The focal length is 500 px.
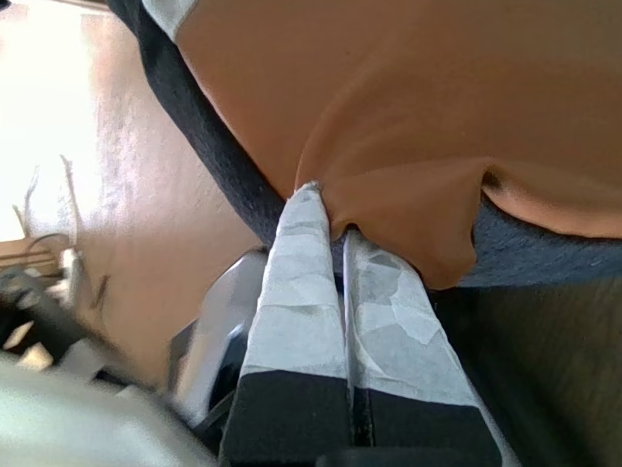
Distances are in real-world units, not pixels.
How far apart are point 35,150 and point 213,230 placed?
91.6cm

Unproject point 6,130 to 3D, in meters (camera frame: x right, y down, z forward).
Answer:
(-1.063, -0.359, 1.683)

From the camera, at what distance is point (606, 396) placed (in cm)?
52.7

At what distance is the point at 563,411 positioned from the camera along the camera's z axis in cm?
55.6

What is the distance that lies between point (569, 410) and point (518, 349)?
0.079 meters

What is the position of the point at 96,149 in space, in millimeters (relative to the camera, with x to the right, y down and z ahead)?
(-542, -213, 1232)

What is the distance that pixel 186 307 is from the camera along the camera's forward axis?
3.417ft

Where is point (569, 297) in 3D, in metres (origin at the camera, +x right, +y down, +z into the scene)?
(0.273, 0.067, 0.540)

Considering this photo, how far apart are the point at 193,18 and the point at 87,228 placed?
1246 millimetres

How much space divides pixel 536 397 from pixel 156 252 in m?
0.803

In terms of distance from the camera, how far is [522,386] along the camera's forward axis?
0.572 meters

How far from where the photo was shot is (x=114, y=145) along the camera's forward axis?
1.168 metres

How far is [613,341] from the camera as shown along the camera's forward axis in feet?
1.694

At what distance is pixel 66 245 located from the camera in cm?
143.4

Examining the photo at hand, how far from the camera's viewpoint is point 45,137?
1450mm

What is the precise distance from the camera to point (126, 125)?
111.3 centimetres
